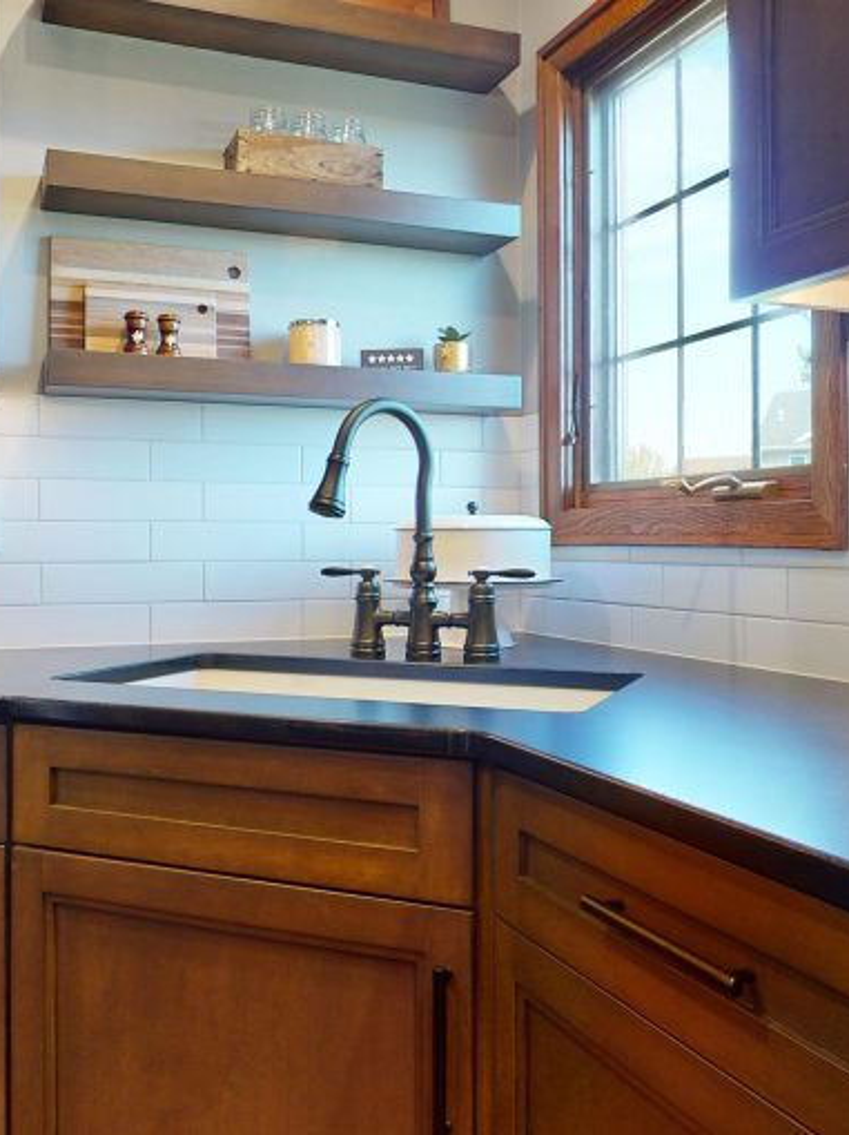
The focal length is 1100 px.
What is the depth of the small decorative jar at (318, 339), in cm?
210.9
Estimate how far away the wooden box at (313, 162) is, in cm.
208.8
